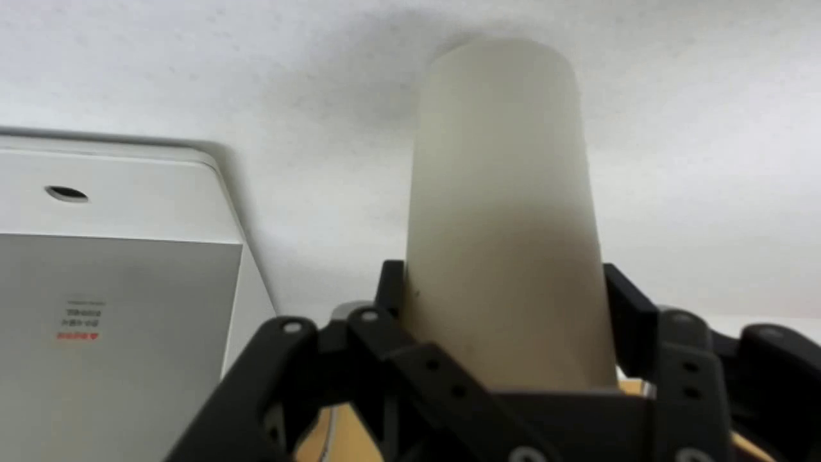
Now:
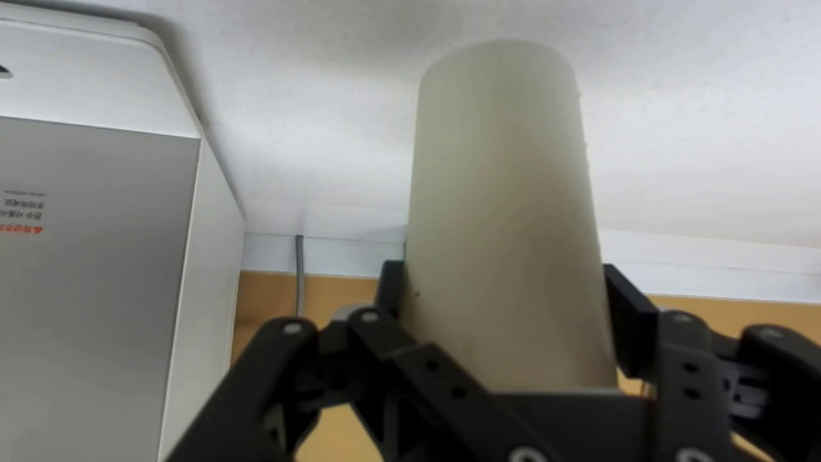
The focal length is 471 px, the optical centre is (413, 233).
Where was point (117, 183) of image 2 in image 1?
[167, 288]
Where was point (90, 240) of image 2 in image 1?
[140, 344]
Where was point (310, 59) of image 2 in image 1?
[340, 167]
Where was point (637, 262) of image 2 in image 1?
hidden
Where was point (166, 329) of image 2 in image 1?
hidden
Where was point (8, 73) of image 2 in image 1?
[85, 198]
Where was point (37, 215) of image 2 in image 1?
[94, 323]
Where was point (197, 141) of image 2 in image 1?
[240, 246]
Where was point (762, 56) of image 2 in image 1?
[751, 132]
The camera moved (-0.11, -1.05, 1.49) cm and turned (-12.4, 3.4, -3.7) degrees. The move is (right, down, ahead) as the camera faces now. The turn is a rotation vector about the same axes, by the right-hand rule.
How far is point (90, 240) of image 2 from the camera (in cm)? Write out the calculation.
Same point in image 1: (140, 344)
Lens distortion: small
Without the rotation = (140, 344) rotated by (12.4, -3.4, 3.7) degrees = (105, 223)
Parallax in y = 223 - 240 = -17 px
Pixels from centre = 223 - 233 = -10 px
Depth = (focal length * move down - pixels from centre * move ahead) / parallax = (471 * (-1.05) - (-10) * 1.49) / (-17) = (-494.55 - (-14.9)) / (-17) = -479.65 / (-17) = 28.2 cm
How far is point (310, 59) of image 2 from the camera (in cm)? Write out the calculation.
Same point in image 1: (340, 167)
Lens distortion: small
Without the rotation = (340, 167) rotated by (12.4, -3.4, 3.7) degrees = (314, 51)
Parallax in y = 51 - 59 = -8 px, too small to triangulate
Depth by eye ≈ 25.3 cm
